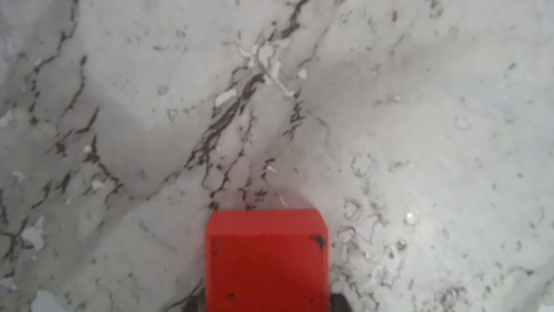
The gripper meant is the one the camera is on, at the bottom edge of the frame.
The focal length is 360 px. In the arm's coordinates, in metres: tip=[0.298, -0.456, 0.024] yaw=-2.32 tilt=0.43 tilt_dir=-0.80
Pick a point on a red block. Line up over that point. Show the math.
Red block: at (267, 249)
Where the gripper would land: (256, 309)
Error right in the image ~ 0.001 m
Error up in the image ~ 0.022 m
Image right, in the arm's axes = (cos(yaw), sin(yaw)) = (cos(-2.32), sin(-2.32)) = (-0.681, -0.732)
Image up, in the arm's axes = (-sin(yaw), cos(yaw)) = (0.732, -0.681)
Move = error right * image right + error up * image up = 0.001 * (-0.681, -0.732) + 0.022 * (0.732, -0.681) = (0.015, -0.016) m
Goal = tip + move = (0.298, -0.456) + (0.015, -0.016) = (0.313, -0.472) m
Length of the move = sqrt(0.015**2 + (-0.016)**2) = 0.022 m
Lined up before moving (within 0.02 m)? 0.022 >= 0.02, so no
